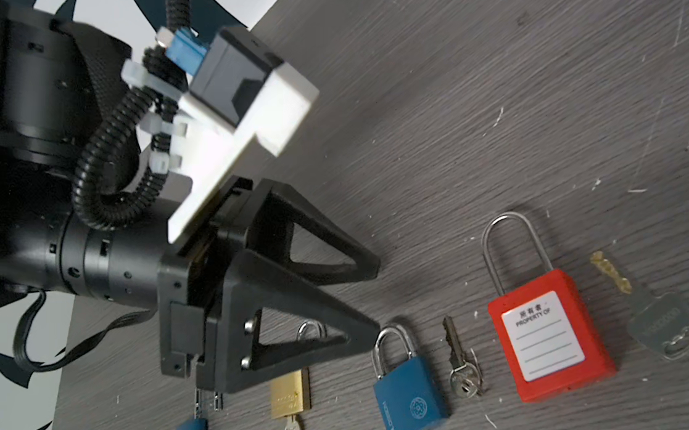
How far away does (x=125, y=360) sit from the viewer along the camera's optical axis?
21.18 inches

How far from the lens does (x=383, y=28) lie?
0.361 meters

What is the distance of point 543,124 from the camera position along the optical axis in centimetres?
22.9

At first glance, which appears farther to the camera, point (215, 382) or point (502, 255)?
point (502, 255)

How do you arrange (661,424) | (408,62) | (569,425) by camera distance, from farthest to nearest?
(408,62) > (569,425) > (661,424)

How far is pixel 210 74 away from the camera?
0.170m

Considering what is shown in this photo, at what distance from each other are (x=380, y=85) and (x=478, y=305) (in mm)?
192

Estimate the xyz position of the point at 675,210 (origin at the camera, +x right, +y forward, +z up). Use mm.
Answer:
(145, 171, 2)

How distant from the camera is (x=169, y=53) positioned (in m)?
0.171

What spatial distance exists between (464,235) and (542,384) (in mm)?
94

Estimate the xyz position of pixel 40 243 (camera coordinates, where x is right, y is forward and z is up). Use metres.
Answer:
(-0.144, 0.210, -0.013)

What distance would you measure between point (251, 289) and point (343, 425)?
13.4 cm

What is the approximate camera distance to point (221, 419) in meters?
0.358

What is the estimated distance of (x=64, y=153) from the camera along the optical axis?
0.677 feet

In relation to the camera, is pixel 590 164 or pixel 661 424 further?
pixel 590 164

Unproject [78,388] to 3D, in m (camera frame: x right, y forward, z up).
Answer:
(-0.386, 0.623, -0.240)

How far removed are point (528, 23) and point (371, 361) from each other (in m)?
0.223

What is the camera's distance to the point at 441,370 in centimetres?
22.6

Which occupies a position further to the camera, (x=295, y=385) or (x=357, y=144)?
(x=357, y=144)

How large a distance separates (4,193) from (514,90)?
0.274 metres

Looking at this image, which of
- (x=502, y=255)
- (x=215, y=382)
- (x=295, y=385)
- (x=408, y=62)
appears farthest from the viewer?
(x=408, y=62)

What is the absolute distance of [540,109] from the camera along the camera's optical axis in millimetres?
232

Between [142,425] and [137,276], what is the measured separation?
0.333 m
